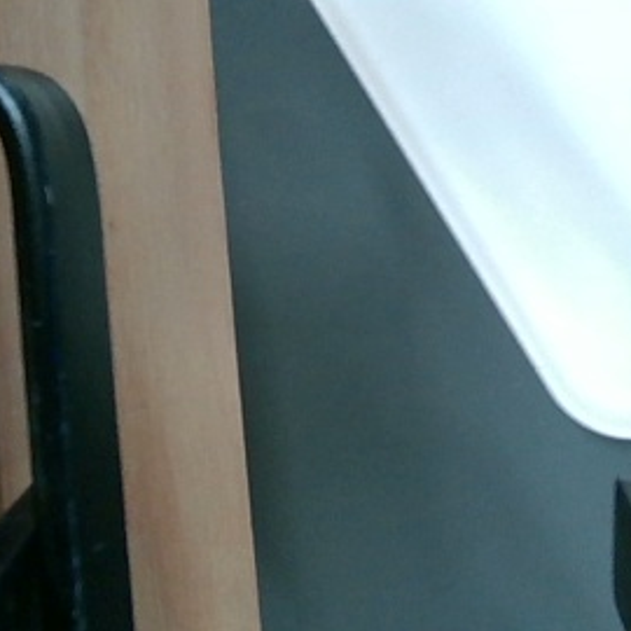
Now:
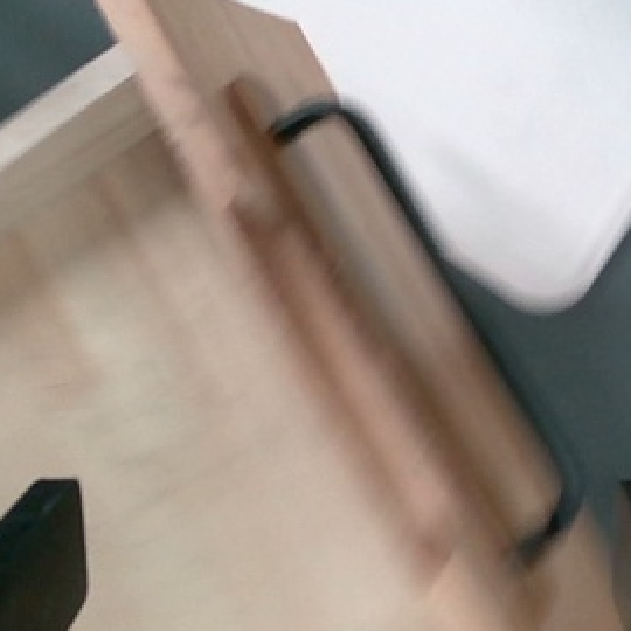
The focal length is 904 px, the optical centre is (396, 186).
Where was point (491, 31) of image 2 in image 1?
out of view
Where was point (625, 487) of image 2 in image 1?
on the gripper
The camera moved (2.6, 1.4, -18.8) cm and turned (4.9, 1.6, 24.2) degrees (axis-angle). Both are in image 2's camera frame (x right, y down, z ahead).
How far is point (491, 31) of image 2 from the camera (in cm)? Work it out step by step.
Same point in image 1: out of view, so can't triangulate
Depth: about 55.3 cm
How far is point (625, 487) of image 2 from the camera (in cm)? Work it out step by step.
Same point in image 1: it moves with the camera, so can't triangulate
Depth: about 13.5 cm
